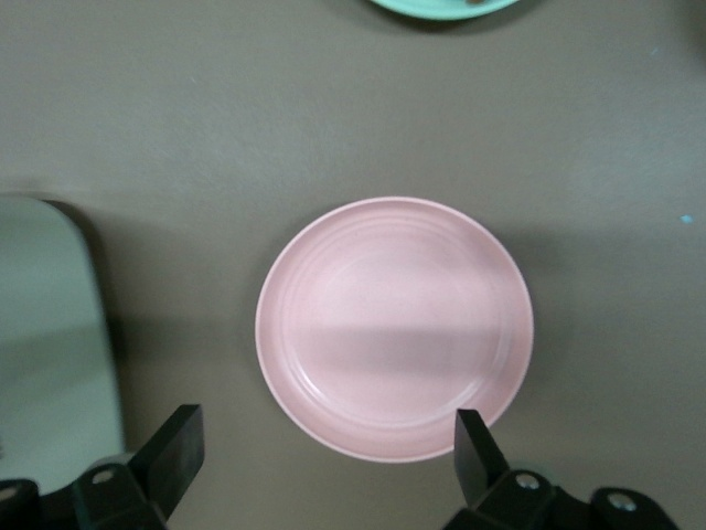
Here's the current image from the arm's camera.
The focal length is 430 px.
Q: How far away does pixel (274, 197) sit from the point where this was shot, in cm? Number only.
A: 31.8
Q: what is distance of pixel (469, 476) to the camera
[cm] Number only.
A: 13.0
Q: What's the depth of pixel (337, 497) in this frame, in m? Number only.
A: 0.358
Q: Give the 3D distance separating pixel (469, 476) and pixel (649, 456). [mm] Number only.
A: 303
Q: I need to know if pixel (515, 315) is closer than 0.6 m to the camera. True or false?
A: true
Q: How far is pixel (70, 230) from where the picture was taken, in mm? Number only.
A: 304
